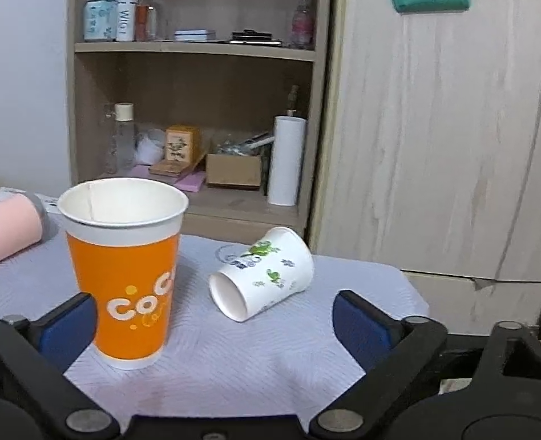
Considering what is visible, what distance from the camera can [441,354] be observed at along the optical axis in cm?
8.5

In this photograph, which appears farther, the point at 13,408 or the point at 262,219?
the point at 262,219

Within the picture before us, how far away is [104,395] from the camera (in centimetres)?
27.9

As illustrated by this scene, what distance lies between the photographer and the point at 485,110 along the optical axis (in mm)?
648

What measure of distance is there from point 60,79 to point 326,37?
818 millimetres

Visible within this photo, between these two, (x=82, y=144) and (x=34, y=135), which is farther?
(x=34, y=135)

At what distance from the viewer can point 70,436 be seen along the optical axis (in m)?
0.050

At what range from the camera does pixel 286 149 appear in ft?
2.727

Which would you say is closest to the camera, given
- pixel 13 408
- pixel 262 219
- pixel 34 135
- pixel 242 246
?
pixel 13 408

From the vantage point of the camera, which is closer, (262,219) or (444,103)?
(444,103)

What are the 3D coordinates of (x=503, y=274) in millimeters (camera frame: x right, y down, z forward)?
(477, 114, 767)

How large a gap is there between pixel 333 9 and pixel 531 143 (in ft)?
1.405

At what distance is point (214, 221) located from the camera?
2.647 ft

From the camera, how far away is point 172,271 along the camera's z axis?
294 millimetres

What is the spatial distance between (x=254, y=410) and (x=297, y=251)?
0.512 feet

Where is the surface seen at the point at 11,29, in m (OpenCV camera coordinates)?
(-0.775, -0.582, 1.021)

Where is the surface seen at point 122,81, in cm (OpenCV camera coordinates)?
(-36.0, -34.5, 96.8)

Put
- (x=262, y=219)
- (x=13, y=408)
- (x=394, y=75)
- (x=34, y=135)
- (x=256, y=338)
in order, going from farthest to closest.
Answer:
(x=34, y=135)
(x=262, y=219)
(x=394, y=75)
(x=256, y=338)
(x=13, y=408)

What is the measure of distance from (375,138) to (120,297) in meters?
0.530

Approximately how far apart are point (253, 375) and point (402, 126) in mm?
501

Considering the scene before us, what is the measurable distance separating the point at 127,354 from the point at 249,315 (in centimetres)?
11.5

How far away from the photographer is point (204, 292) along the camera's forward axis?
419 millimetres

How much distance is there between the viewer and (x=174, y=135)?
967 mm
